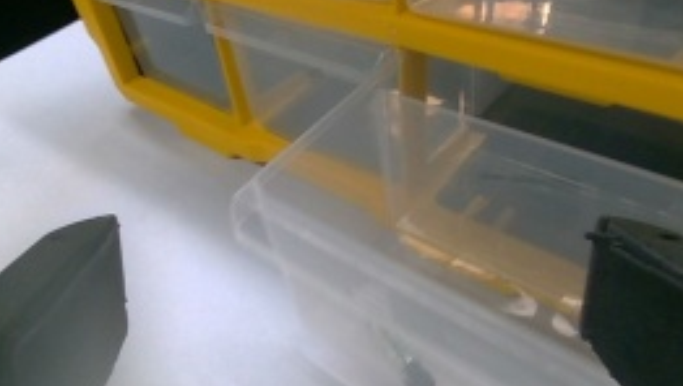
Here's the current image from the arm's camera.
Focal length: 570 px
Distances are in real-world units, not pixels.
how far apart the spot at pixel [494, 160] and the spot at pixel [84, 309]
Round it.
around 15 centimeters
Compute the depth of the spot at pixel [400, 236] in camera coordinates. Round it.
around 26 centimeters
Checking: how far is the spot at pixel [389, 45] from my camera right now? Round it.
around 22 centimeters
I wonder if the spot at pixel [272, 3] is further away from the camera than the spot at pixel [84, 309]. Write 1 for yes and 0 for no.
1
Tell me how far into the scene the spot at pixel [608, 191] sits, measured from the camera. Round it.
around 18 centimeters
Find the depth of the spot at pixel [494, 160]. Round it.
around 20 centimeters
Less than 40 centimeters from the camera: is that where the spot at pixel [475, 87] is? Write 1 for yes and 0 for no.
1
